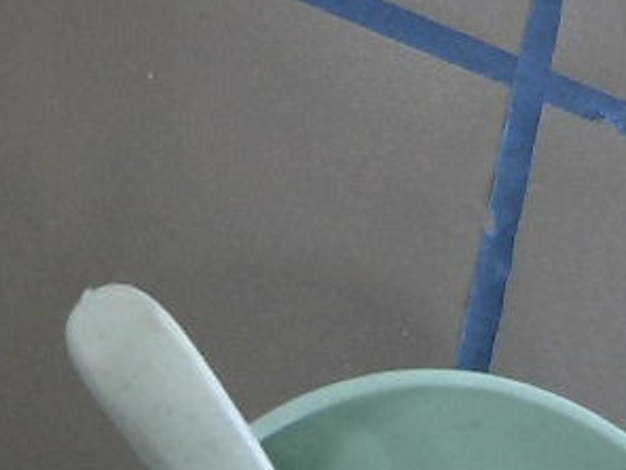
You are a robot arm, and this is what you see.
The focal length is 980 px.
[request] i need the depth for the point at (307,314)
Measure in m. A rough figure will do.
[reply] ~0.25 m
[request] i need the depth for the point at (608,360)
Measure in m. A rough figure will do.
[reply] ~0.27 m
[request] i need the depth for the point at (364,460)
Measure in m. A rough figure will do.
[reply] ~0.23 m
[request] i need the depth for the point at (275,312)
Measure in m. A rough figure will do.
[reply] ~0.24 m
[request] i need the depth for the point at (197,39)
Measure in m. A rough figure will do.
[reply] ~0.25 m
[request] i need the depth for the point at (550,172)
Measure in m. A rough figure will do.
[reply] ~0.28 m
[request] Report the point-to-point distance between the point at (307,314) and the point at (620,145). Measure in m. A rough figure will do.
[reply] ~0.11 m
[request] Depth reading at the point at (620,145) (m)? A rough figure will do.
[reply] ~0.28 m
